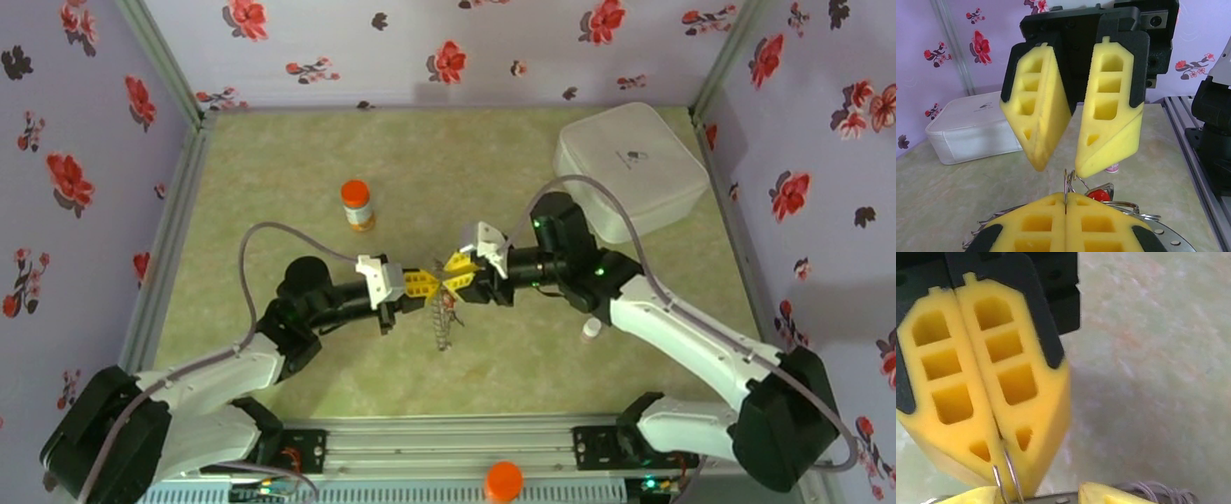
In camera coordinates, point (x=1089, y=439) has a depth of 14.3 inches.
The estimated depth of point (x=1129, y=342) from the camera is 17.7 inches.
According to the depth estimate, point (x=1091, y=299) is 19.5 inches from the camera.
